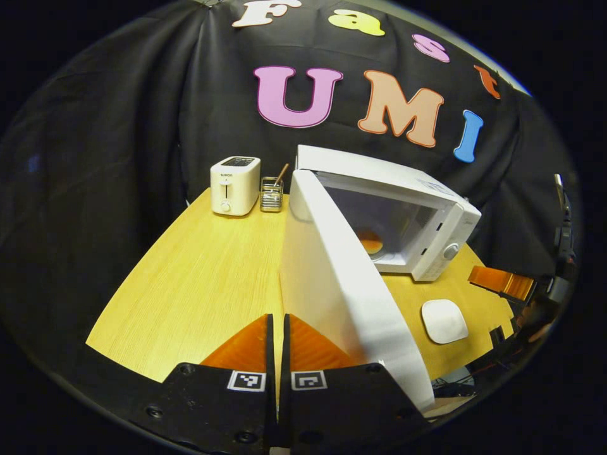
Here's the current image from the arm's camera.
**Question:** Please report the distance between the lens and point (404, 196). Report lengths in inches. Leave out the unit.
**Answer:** 13.0

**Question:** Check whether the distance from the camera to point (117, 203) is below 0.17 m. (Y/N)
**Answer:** N.

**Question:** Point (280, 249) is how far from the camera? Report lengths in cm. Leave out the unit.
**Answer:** 48.8

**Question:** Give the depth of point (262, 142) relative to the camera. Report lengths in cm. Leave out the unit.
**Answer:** 72.3

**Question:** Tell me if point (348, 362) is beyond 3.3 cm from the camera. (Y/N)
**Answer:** Y.

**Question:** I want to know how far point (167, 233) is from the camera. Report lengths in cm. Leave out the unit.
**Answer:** 45.5

